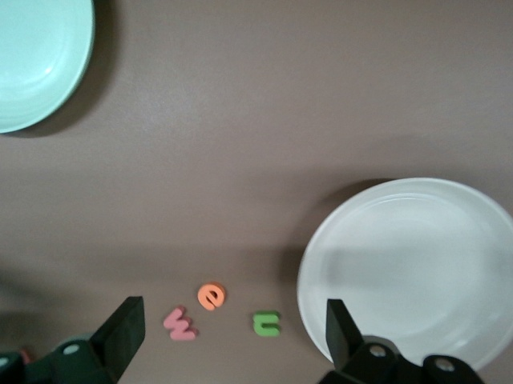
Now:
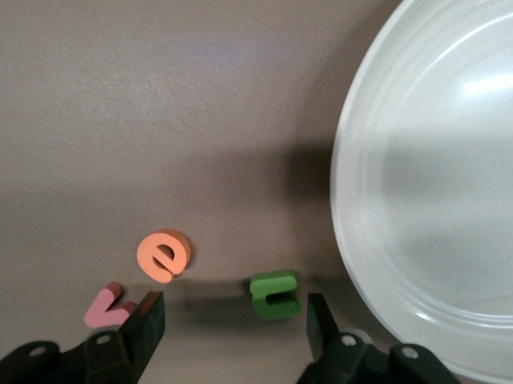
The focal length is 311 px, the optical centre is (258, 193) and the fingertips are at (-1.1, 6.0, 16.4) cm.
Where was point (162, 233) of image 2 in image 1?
[212, 284]
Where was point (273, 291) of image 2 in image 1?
[265, 321]
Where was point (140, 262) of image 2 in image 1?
[199, 298]
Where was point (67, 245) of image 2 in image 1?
[160, 283]
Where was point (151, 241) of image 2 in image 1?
[206, 288]
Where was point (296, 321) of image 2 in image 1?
[276, 338]
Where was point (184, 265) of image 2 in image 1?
[221, 302]
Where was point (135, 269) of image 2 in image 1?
[195, 300]
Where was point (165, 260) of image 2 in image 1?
[212, 298]
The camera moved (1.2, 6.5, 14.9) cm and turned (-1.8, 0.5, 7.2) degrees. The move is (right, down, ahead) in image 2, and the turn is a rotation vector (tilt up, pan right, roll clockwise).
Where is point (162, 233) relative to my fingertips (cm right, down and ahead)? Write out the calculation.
Match in image 1: (212, 284)
Lens distortion: small
Corrected for the turn = (212, 284) rotated by (1.8, -0.5, -7.2) degrees = (221, 279)
Disparity in x = 221 - 162 = 59 px
Pixels from centre = 221 - 258 = -37 px
Depth = (focal length * move right - pixels from centre * move ahead) / disparity = (311 * 1.2 - (-37) * 14.9) / 59 = (373.2 - (-551.3)) / 59 = 924.5 / 59 = 15.7 cm
Right of the camera = (x - centre x) * depth / focal length = (162 - 258) * 15.7 / 311 = -4.8 cm
Down from the camera = (y - centre y) * depth / focal length = (233 - 193) * 15.7 / 311 = 2.0 cm
From the fingertips = (right, down, depth) - fingertips = (-4.8, 2.0, 15.7) - (-1.1, 6.0, 16.4) = (-3.7, -4.0, -0.7) cm
Between the fingers? no
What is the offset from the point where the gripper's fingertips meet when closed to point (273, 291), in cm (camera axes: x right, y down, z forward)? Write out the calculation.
Match in image 1: (265, 321)
Lens distortion: small, but the parallax is too slight for a reliable depth
Depth by eye ~ 15.6 cm
Right of the camera = (x - centre x) * depth / focal length = (273 - 258) * 15.6 / 311 = 0.8 cm
Down from the camera = (y - centre y) * depth / focal length = (291 - 193) * 15.6 / 311 = 4.9 cm
From the fingertips = (right, down, depth) - fingertips = (0.8, 4.9, 15.6) - (-1.1, 6.0, 16.4) = (1.9, -1.1, -0.8) cm
Between the fingers? maybe
